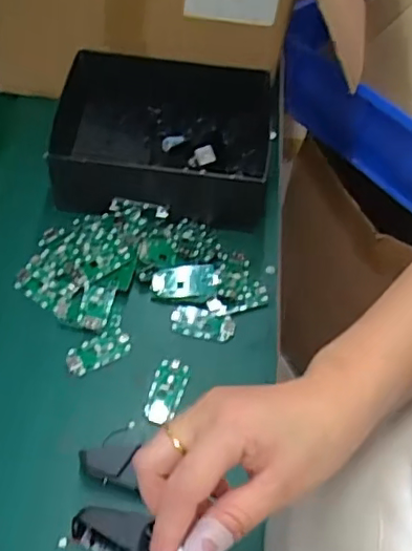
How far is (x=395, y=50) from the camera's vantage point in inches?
43.88

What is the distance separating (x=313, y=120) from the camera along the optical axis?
1.02 m

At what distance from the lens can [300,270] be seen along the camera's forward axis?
3.483 feet

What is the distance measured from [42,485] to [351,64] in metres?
0.60

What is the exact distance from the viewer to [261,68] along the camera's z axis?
742mm

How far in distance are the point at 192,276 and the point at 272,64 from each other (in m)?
0.28

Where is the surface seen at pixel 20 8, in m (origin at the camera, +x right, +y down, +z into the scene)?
(-0.216, -0.307, 0.706)

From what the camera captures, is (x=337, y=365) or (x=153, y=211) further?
(x=153, y=211)

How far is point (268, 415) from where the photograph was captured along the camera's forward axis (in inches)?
11.98

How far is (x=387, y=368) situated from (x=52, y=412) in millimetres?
350

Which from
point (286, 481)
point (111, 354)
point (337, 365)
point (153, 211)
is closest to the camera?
point (286, 481)

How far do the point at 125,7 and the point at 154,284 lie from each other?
0.31m

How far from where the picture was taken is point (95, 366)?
599mm

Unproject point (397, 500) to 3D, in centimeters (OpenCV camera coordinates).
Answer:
(9.7, 11.5, 31.5)

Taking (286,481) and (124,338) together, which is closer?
(286,481)

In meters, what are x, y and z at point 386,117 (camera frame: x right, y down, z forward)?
(0.269, -0.236, 0.931)

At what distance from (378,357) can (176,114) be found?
533mm

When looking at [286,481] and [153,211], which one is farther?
[153,211]

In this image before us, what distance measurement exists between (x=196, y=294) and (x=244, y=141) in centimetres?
23.9

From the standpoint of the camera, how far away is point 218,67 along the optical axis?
74.9cm

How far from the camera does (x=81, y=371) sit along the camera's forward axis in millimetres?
595

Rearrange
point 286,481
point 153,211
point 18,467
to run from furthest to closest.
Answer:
point 153,211
point 18,467
point 286,481

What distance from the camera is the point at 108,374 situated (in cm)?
59.8
